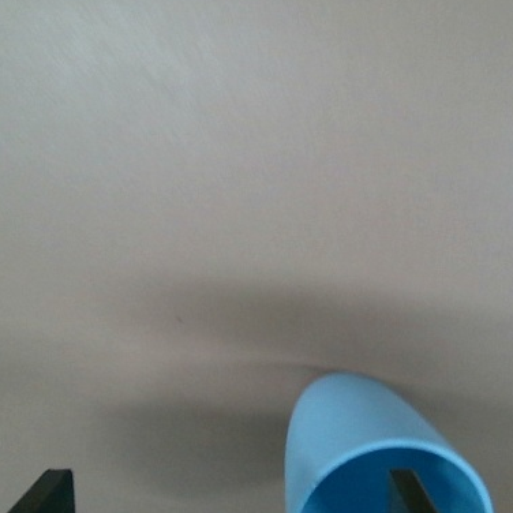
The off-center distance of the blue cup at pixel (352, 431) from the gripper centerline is 1.8 in right.
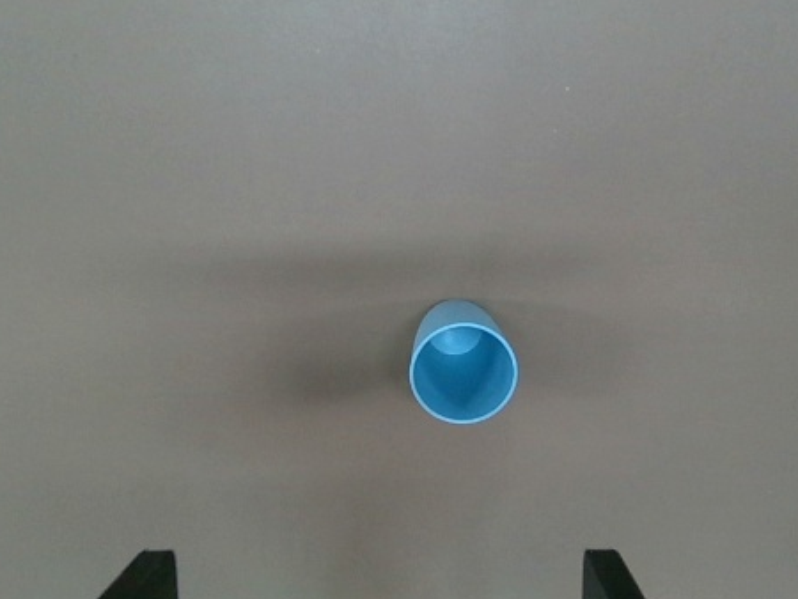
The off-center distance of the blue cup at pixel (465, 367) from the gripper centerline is 1.7 in right.
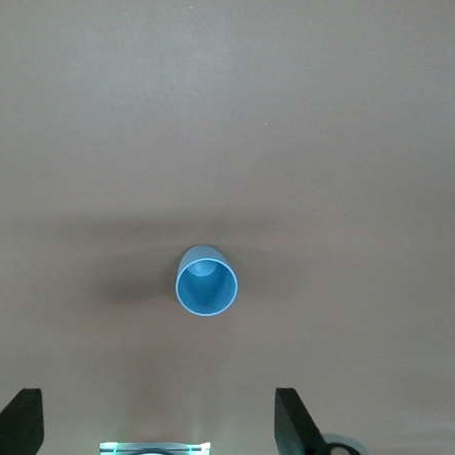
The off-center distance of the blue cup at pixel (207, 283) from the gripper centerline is 1.7 in right.
